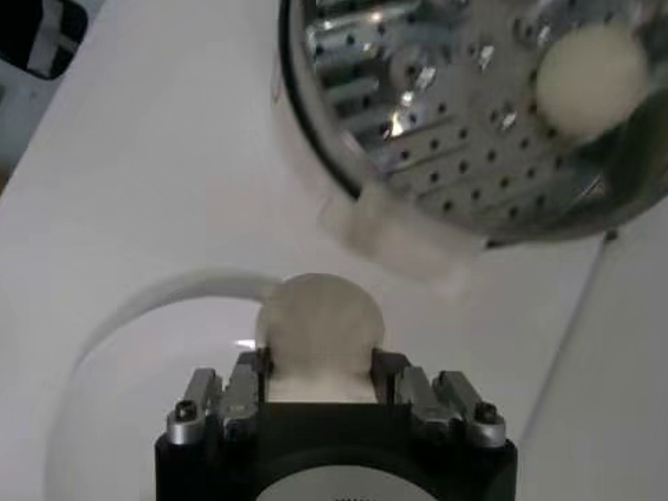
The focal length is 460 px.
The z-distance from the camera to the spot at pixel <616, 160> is 36.4 cm.
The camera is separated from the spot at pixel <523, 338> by 52.2 cm.
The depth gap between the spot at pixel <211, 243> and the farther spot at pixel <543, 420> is 7.3 cm.
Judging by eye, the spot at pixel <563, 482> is 51.5 cm from the camera.
